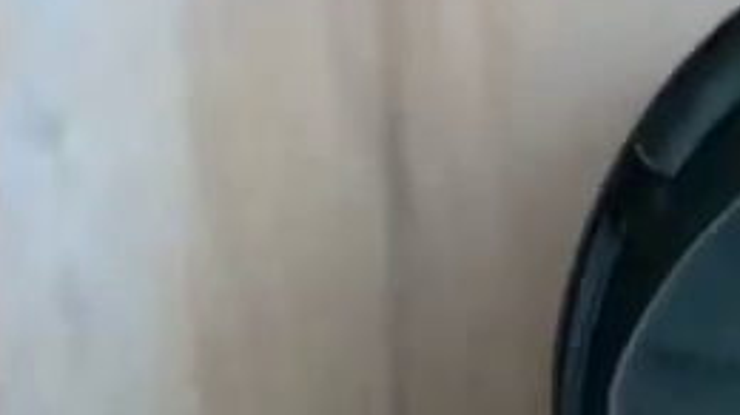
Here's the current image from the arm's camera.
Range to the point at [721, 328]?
4.2 inches

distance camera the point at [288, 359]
4.6 inches

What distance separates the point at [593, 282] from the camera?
4.1 inches

